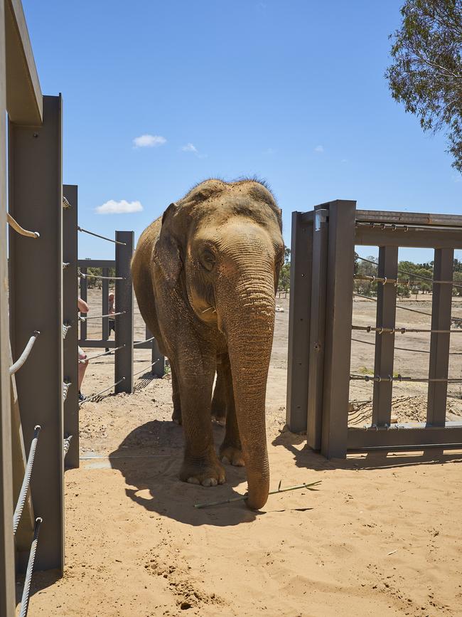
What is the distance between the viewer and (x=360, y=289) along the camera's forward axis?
5525 centimetres

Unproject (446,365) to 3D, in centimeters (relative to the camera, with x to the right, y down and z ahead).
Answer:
(226, 60, 546)

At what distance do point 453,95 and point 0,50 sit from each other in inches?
626

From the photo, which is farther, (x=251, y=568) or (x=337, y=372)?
(x=337, y=372)

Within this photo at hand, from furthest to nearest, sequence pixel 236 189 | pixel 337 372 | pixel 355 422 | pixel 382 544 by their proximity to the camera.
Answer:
pixel 355 422, pixel 337 372, pixel 236 189, pixel 382 544

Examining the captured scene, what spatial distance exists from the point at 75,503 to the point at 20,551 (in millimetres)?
1131

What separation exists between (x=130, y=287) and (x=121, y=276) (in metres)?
0.23

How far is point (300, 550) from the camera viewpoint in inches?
125

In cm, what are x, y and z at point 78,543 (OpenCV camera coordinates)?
(-92, 142, 315)

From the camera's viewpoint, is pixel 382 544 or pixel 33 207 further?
pixel 382 544

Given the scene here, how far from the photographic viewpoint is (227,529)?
3.44 meters

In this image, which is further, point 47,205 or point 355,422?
point 355,422

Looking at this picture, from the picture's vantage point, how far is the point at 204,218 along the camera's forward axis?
4.16 meters

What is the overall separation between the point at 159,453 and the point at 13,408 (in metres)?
3.30

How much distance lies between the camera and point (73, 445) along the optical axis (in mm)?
4691

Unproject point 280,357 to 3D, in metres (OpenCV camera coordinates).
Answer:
(1.21, 1.20, 12.80)

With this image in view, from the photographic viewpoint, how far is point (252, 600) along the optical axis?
8.62ft

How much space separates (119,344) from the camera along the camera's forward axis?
7.96 meters

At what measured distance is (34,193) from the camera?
257 centimetres

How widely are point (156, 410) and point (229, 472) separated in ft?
8.60

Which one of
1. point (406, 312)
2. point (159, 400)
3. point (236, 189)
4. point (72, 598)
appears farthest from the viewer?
point (406, 312)

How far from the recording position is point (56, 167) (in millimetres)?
2582

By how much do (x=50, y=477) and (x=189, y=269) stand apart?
79.8 inches
